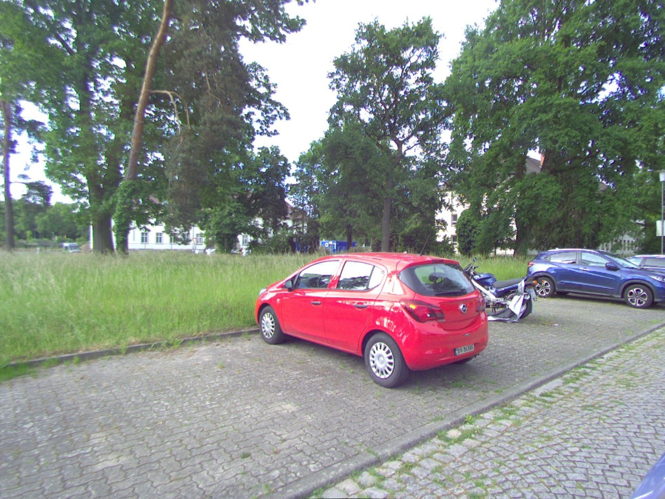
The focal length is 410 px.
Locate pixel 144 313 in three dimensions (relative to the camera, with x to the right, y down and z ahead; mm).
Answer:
(-3252, 1072, 7343)

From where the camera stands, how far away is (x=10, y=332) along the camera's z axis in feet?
19.5

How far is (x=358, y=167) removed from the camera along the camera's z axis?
26.7m

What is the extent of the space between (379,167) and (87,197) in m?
17.8

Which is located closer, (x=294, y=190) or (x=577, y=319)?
(x=577, y=319)

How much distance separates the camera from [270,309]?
21.9ft

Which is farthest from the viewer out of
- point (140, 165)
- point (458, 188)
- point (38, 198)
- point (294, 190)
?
point (294, 190)

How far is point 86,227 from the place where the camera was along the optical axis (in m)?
26.1

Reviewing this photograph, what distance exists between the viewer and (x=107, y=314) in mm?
6842

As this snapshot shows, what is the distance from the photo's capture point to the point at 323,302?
5557 mm

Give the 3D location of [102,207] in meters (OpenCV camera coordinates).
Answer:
(-13.45, -2.36, 24.72)

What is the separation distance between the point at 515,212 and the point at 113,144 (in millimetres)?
27246

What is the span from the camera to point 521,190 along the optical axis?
30.5m

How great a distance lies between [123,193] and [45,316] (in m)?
18.6

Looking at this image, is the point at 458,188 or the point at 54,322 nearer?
the point at 54,322

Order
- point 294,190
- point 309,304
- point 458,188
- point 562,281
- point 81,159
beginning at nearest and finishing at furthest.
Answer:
point 309,304 < point 562,281 < point 81,159 < point 458,188 < point 294,190

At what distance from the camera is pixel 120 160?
23.9 metres

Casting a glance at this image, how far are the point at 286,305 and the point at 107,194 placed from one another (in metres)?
24.8

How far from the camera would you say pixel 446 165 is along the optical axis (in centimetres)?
2795

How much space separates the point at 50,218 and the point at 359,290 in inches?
1586

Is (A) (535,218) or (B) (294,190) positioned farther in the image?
(B) (294,190)

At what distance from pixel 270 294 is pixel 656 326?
7952mm

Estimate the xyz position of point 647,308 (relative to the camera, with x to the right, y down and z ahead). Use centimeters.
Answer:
(858, 154, 1088)
